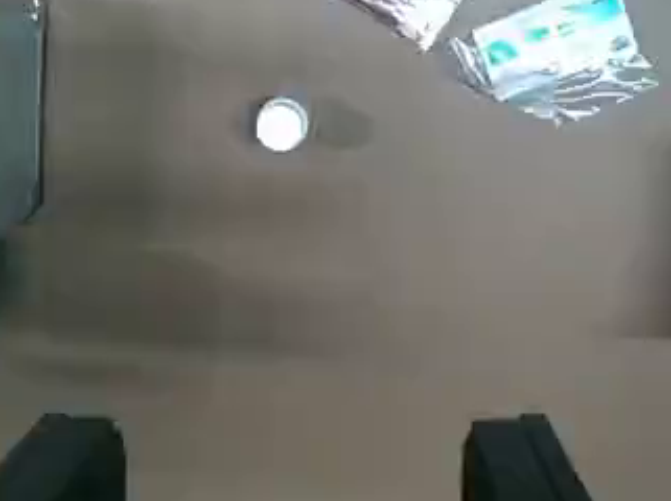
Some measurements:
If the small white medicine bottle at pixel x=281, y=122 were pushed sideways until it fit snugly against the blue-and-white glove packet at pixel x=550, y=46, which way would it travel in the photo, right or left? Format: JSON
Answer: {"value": "right"}
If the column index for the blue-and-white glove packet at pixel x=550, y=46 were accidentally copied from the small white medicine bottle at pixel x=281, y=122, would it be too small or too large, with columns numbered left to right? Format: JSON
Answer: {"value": "too small"}
